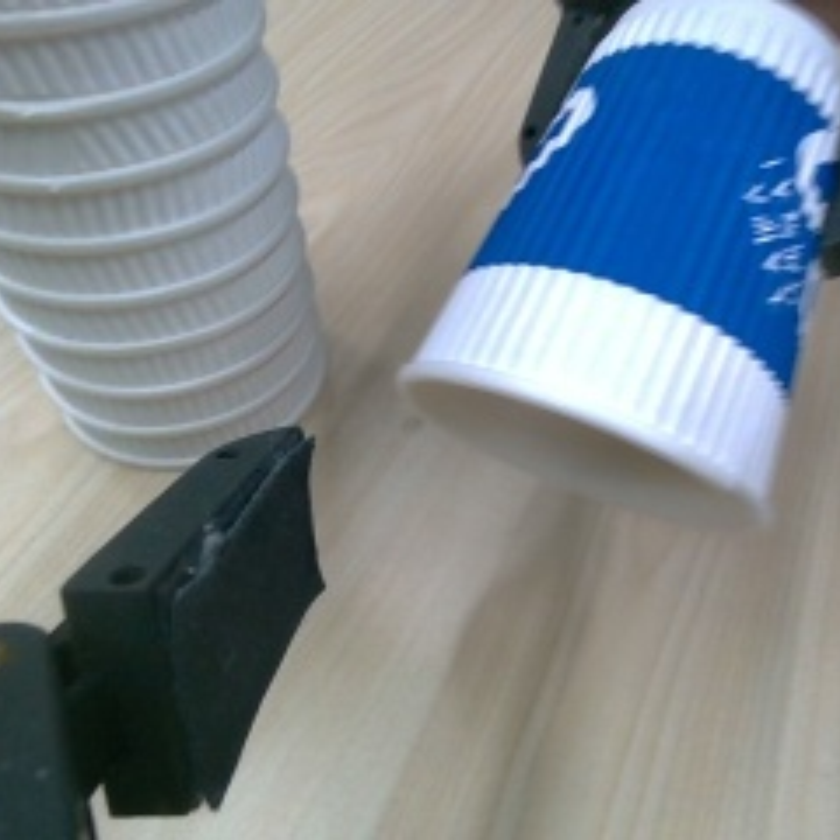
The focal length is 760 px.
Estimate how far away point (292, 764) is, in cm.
16.7
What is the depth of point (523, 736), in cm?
17.5
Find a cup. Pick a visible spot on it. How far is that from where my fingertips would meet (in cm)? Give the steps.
Where the fingertips would meet: pixel (590, 470), depth ~ 11.4 cm
Cup: pixel (603, 362), depth ~ 11.6 cm
Ahead = object depth - fingertip depth = 11.6 - 11.4 = 0.2 cm
Right of the fingertips ~ 0.2 cm
Down from the fingertips ~ -1.6 cm
Distance = sqrt(ahead**2 + right**2 + down**2) = sqrt(0.2**2 + 0.2**2 + (-1.6)**2) = 1.6 cm
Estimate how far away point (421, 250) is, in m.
0.289
